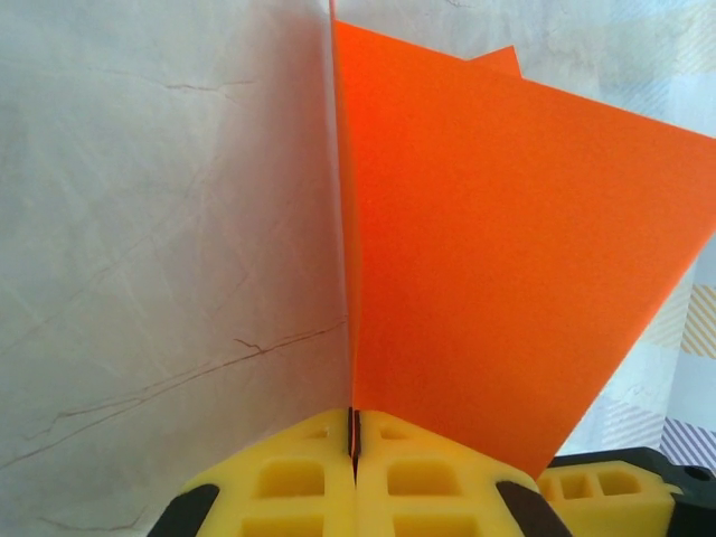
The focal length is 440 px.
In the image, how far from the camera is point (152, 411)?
8.0 cm

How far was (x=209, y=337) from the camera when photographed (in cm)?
8.6

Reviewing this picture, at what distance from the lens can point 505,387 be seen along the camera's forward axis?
11.2cm

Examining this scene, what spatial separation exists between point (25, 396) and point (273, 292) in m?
0.046

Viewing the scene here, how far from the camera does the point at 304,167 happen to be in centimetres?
9.6

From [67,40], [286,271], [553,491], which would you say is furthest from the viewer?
[553,491]

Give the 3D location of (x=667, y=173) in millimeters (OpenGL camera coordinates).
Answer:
(72, 22, -99)

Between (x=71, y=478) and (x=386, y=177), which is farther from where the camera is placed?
(x=386, y=177)

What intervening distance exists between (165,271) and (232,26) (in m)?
0.046

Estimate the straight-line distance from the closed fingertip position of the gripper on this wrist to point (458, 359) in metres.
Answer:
0.034

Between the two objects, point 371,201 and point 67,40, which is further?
point 371,201

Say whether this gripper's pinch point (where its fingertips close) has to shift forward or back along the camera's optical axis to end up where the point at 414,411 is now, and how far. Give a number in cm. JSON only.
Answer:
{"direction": "forward", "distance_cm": 2.1}

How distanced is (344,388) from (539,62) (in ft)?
0.453

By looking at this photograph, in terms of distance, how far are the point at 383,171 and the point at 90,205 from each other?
0.198 ft

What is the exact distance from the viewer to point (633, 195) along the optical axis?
3.94 inches

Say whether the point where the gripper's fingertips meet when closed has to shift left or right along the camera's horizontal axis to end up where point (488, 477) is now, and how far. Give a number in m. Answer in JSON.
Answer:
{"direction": "right", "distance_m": 0.019}

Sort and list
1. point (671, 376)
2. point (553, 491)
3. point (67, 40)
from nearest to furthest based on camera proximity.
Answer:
point (67, 40), point (553, 491), point (671, 376)

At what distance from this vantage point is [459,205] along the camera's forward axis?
0.338 feet

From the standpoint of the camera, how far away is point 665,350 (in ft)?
1.460

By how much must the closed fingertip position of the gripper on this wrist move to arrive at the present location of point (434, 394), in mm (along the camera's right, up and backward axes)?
(20, 3, -20)

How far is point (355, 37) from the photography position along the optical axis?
0.097m

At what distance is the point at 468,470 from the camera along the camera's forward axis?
67mm

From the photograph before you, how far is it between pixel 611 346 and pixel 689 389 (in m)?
0.577

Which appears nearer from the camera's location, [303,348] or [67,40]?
[67,40]

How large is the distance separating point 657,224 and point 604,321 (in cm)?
2.6

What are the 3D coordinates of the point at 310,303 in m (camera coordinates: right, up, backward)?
(-0.010, -0.008, -0.103)

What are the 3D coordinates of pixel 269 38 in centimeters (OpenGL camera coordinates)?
(-1.6, 4.5, -8.5)
